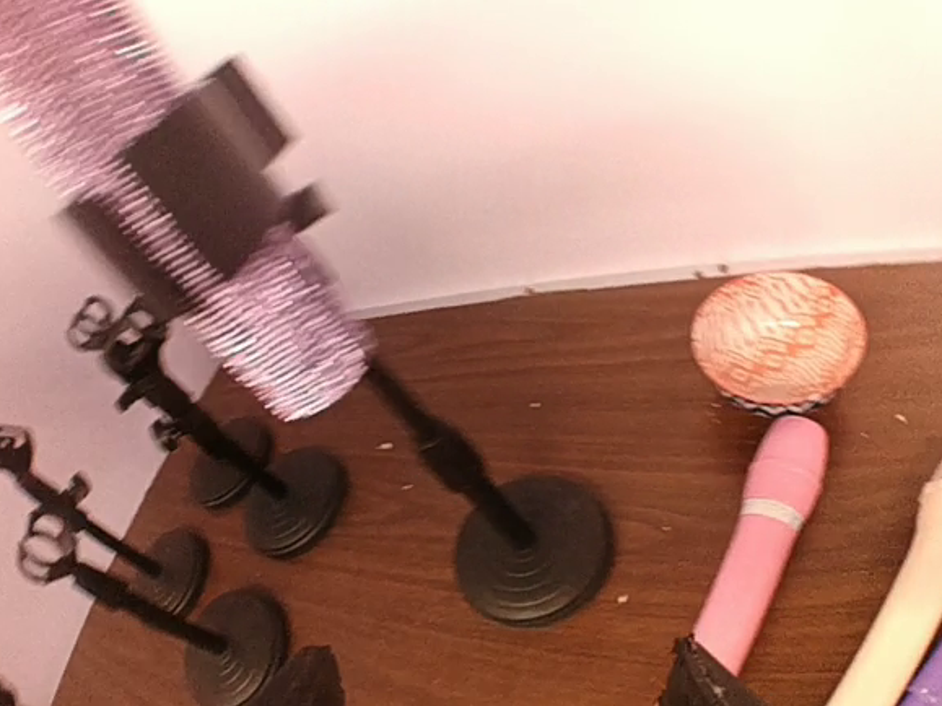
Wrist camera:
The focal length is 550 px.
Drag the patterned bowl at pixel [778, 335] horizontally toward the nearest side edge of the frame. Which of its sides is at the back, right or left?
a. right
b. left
b. left
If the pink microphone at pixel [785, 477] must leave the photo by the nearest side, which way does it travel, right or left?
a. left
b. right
b. right
